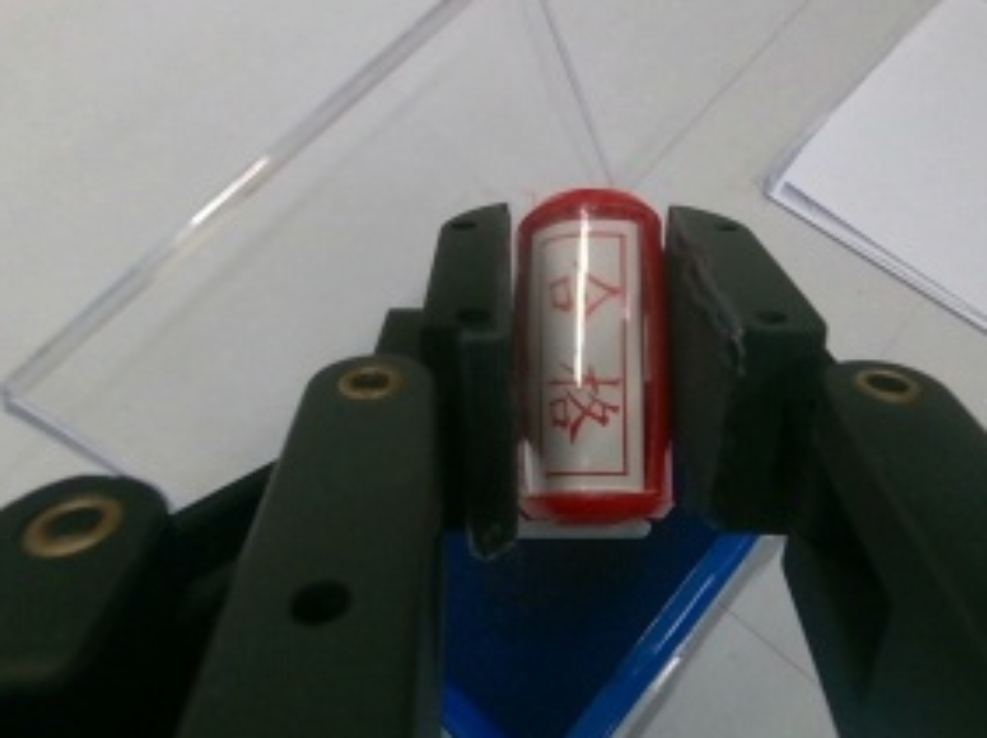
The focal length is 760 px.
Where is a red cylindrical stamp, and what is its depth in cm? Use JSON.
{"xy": [589, 285], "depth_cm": 10.6}
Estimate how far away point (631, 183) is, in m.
0.245
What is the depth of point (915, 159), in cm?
23.9
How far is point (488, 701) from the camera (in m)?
0.176
